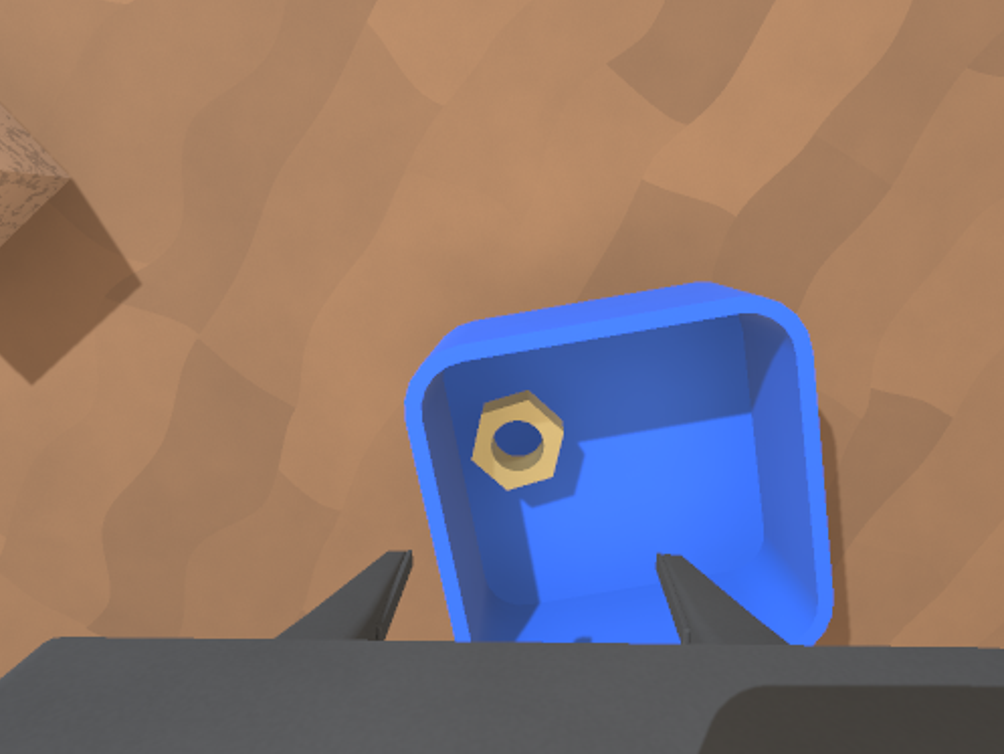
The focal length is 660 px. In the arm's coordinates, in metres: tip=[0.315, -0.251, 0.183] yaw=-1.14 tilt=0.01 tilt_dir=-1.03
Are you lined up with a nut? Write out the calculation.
Nut: at (526, 463)
Where the gripper would land: (532, 420)
Gap right in the picture ≈ -0.002 m
Gap up in the picture ≈ -0.014 m
Picture right, in the arm's axes = (cos(yaw), sin(yaw)) = (cos(-1.14), sin(-1.14)) = (0.418, -0.909)
Picture up, in the arm's axes = (-sin(yaw), cos(yaw)) = (0.909, 0.418)
Move = gap right × picture right + gap up × picture up = -0.002 × (0.418, -0.909) + (-0.014) × (0.909, 0.418) = (-0.014, -0.004) m
Target = tip + move = (0.315, -0.251) + (-0.014, -0.004) = (0.301, -0.255) m
Length of the move = √((-0.014)² + (-0.004)²) = 0.015 m
Lined up (within 0.02 m)? 0.015 < 0.02, so yes
